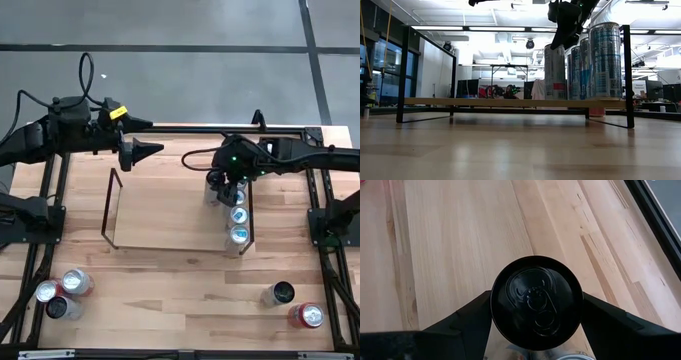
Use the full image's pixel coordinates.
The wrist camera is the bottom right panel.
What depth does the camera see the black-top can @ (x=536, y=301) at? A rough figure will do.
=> The distance between the lens and the black-top can @ (x=536, y=301) is 10 centimeters.
